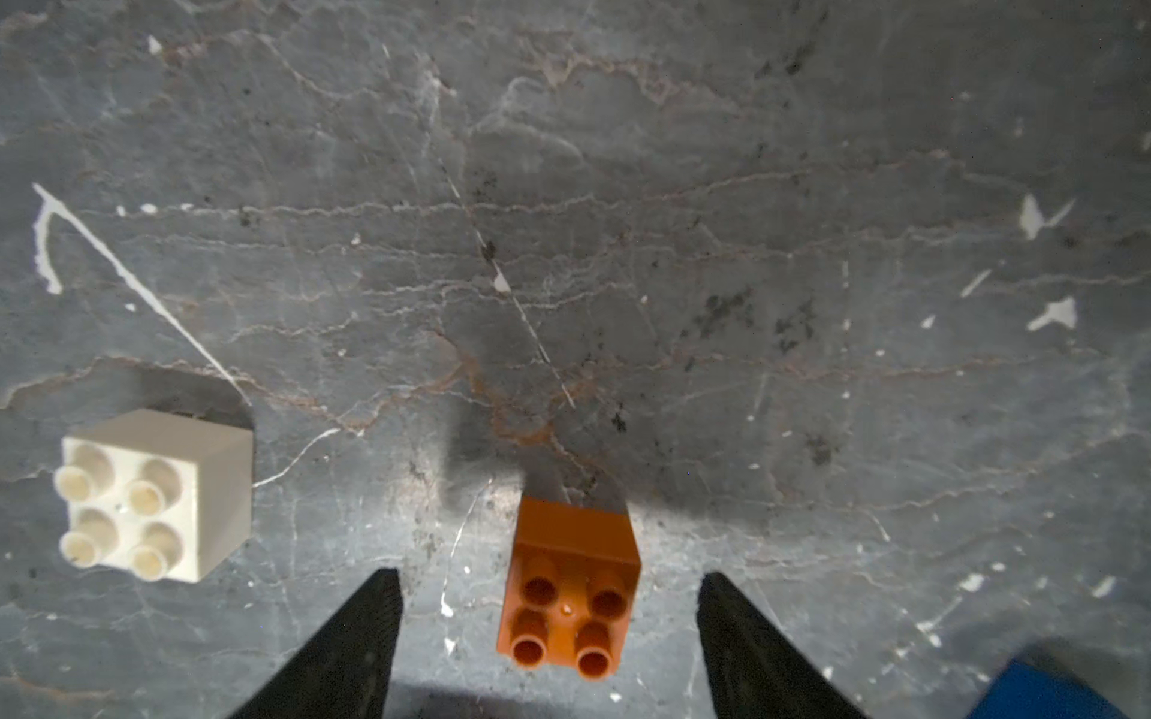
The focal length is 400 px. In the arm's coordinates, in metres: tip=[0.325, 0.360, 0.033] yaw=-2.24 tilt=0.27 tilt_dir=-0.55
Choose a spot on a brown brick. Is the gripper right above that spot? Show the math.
Brown brick: pixel (569, 597)
Where the gripper would land: (557, 589)
Gap right in the picture ≈ 0.003 m
Gap up in the picture ≈ -0.004 m
Picture right, in the arm's axes = (cos(yaw), sin(yaw)) = (cos(-2.24), sin(-2.24)) = (-0.620, -0.784)
Picture up, in the arm's axes = (-sin(yaw), cos(yaw)) = (0.784, -0.620)
Move = gap right · picture right + gap up · picture up = 0.003 · (-0.620, -0.784) + (-0.004) · (0.784, -0.620) = (-0.005, 0.000) m
Goal = tip + move = (0.325, 0.360) + (-0.005, 0.000) = (0.320, 0.360) m
Distance to move = √((-0.005)² + 0.000²) = 0.005 m
Lined up (within 0.02 m)? 0.005 < 0.02, so yes
